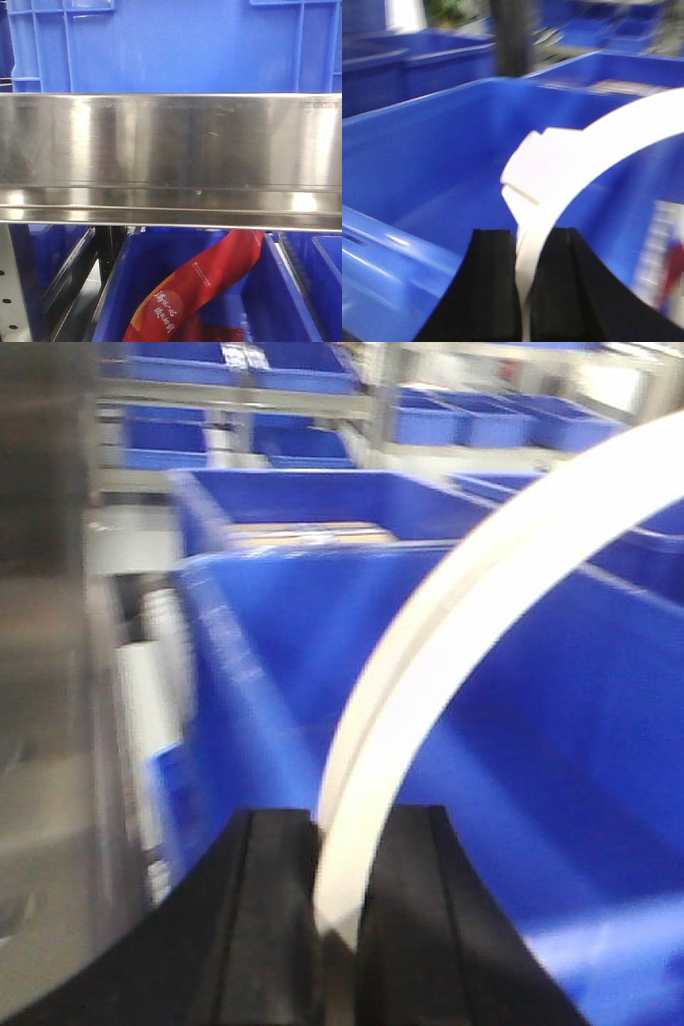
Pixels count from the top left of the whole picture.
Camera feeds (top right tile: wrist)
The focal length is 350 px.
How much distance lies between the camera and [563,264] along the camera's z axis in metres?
0.094

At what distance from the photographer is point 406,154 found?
480 millimetres

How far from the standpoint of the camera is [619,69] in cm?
90.6

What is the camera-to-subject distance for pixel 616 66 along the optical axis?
2.979 feet

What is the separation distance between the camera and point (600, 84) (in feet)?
3.053

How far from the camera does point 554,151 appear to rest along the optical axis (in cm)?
11.6

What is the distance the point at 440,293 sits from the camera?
22.2 centimetres

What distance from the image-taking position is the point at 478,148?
2.058 feet

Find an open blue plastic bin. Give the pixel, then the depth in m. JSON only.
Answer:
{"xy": [403, 149], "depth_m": 0.474}

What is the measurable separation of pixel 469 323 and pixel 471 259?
2.2 centimetres

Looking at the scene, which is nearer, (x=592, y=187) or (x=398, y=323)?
(x=398, y=323)

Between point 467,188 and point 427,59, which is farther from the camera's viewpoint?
point 427,59

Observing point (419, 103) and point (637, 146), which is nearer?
point (637, 146)

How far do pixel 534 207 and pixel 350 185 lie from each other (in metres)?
0.365

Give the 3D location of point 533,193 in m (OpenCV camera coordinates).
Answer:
(0.006, 0.007, 0.113)

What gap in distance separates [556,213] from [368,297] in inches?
8.80

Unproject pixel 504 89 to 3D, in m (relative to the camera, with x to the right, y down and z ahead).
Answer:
(-0.015, -0.140, 0.600)
